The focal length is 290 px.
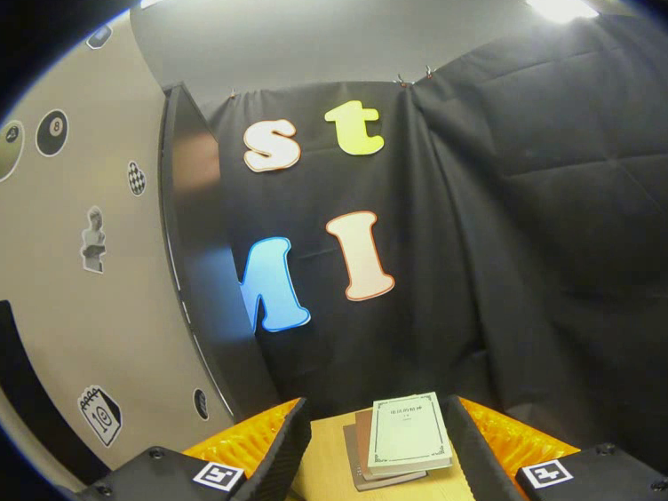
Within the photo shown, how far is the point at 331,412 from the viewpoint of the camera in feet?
1.14

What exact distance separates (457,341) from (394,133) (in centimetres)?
37.3

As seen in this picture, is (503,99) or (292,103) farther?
(292,103)

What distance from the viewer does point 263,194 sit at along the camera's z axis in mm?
366

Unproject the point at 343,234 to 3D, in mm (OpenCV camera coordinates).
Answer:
(12, -25, 382)

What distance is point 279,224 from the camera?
0.37 meters

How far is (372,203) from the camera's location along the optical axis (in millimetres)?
393

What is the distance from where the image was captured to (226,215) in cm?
35.0

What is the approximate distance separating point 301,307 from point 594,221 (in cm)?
36.4

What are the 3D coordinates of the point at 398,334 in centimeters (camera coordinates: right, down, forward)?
(9.0, 13.4, 37.5)

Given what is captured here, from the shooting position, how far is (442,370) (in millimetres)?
357

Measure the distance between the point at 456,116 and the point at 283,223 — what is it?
0.971ft

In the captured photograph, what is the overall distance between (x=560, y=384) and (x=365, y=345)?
27.1 centimetres

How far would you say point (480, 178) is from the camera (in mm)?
323

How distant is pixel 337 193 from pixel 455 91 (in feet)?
0.83

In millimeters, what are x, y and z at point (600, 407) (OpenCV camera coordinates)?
(301, 195, 162)

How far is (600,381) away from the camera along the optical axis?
173mm

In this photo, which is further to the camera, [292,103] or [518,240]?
[292,103]

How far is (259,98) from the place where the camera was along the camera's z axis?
386mm

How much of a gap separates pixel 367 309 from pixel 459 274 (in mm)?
138
